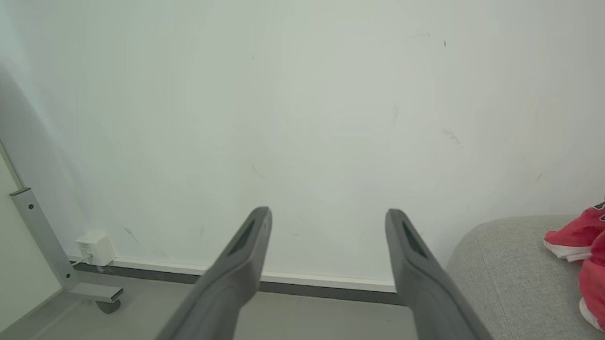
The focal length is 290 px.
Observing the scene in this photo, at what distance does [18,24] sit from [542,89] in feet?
3.766

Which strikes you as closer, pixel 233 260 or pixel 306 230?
pixel 233 260

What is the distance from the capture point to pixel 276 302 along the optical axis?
0.767 m

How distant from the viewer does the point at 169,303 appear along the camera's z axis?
0.823 meters

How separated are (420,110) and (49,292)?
1.013 metres

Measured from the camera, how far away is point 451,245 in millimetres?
603

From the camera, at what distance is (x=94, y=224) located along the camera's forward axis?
0.922 m

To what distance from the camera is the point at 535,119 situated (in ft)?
1.529

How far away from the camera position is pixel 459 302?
0.219ft

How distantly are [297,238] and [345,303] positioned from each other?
20.8cm

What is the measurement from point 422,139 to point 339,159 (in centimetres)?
16.8

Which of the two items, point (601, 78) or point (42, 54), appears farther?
point (42, 54)

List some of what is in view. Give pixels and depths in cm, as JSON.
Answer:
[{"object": "grey seat", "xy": [512, 294], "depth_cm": 29.3}]

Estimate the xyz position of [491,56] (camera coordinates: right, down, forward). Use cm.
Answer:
(31.4, -19.0, 45.4)

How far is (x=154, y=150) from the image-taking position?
743 millimetres

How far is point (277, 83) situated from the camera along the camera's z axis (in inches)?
23.04

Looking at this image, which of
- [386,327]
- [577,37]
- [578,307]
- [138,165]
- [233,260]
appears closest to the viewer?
[233,260]

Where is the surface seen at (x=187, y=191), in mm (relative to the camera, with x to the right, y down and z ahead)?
(-286, 55, 761)
